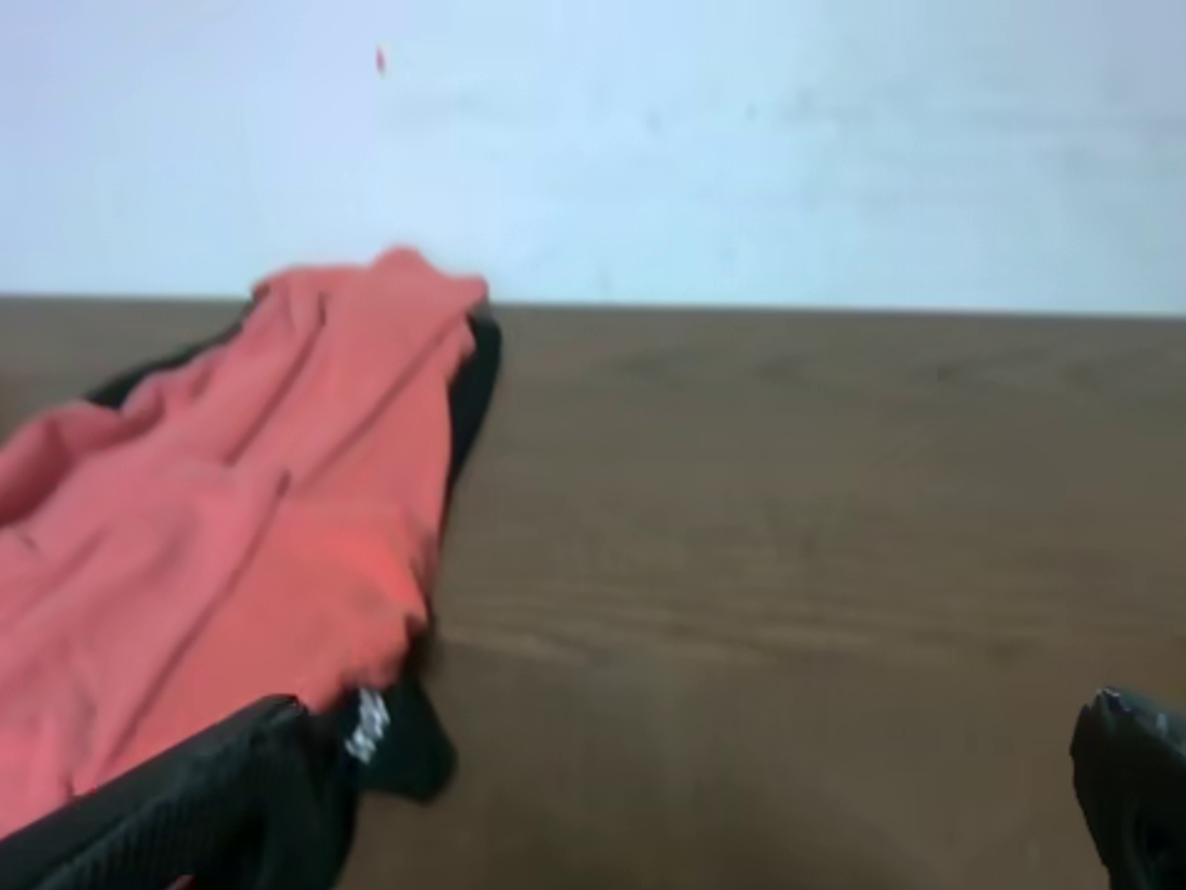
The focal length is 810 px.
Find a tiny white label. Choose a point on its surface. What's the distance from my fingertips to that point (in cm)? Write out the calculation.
Where the fingertips would meet: pixel (692, 734), depth ~ 9.5 cm
Tiny white label: pixel (366, 724), depth ~ 25.2 cm
Forward = object depth - fingertip depth = 25.2 - 9.5 = 15.7 cm
Right of the fingertips ~ -10.4 cm
Down from the fingertips ~ 5.3 cm
Total distance = sqrt(forward**2 + right**2 + down**2) = sqrt(15.7**2 + (-10.4)**2 + 5.3**2) = 19.6 cm
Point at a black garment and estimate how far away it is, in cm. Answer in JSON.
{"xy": [416, 744], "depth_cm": 25.5}
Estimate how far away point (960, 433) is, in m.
0.47
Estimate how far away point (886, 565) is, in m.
0.37
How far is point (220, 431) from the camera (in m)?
0.41
